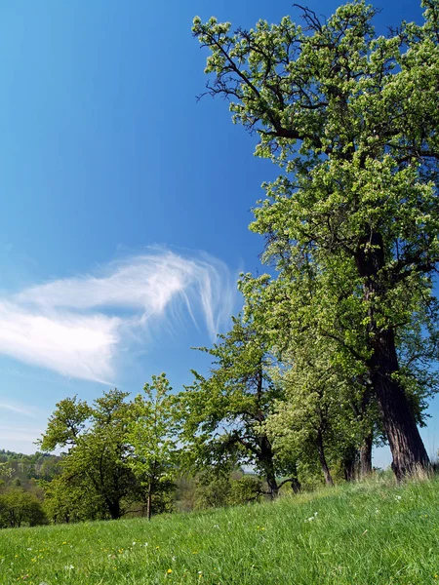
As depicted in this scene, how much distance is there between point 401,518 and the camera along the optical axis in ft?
15.8

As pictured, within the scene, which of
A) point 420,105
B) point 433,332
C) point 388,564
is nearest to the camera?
point 388,564

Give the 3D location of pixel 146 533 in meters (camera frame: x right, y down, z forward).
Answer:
(-2.04, 6.78, 9.61)

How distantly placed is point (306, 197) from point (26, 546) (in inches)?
575

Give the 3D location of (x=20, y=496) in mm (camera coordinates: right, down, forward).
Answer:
(-42005, 43244, 72438)

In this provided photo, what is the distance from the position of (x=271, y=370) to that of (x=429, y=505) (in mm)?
24969

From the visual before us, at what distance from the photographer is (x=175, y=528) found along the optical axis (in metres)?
8.66

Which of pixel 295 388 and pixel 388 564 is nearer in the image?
pixel 388 564

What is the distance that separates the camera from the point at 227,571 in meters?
3.81

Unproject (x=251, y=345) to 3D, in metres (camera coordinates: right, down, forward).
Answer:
(1.45, 2.43, 15.62)

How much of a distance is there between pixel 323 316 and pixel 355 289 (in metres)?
1.89

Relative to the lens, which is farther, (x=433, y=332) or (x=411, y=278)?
(x=433, y=332)

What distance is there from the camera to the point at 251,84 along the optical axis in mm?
13617

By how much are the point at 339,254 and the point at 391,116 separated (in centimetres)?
501

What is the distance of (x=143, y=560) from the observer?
490cm

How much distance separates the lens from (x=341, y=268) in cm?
1194

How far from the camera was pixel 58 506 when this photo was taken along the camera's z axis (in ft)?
136

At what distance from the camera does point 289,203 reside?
42.9 ft

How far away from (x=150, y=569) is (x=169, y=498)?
45933 millimetres

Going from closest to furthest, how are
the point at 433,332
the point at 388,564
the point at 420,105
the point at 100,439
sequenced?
the point at 388,564, the point at 420,105, the point at 433,332, the point at 100,439

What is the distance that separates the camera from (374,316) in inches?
427

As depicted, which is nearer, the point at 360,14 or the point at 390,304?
the point at 390,304

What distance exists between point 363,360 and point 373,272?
3272 mm
